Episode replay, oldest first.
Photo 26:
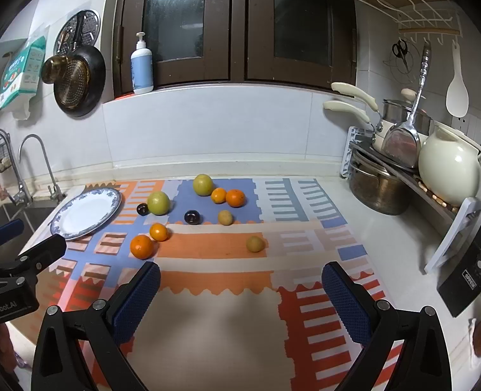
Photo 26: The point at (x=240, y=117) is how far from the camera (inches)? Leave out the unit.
18.9
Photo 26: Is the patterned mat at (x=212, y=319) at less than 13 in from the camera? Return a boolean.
True
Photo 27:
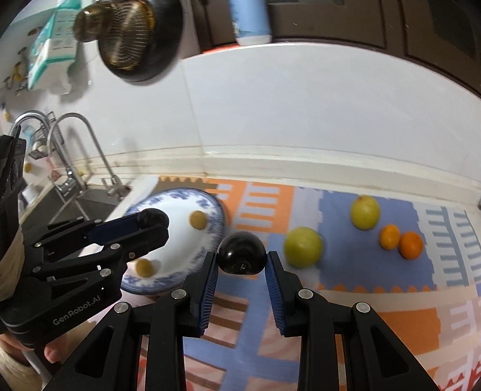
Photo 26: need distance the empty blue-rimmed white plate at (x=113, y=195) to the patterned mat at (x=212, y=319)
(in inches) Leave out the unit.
16.1
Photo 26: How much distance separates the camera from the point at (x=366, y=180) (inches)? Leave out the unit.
16.0
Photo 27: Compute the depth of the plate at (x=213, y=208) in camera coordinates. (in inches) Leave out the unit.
12.4
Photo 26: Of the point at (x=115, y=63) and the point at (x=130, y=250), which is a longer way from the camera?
point at (x=115, y=63)
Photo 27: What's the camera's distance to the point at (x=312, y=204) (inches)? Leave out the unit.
12.0
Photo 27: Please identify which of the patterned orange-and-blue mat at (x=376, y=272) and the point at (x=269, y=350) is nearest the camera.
point at (x=269, y=350)
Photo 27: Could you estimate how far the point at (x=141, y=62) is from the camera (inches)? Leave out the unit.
10.2
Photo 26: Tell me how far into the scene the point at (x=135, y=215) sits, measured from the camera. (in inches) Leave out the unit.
15.1
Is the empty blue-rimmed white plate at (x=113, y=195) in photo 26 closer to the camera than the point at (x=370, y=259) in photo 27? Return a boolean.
False
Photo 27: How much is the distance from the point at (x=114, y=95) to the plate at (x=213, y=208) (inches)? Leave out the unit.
14.8
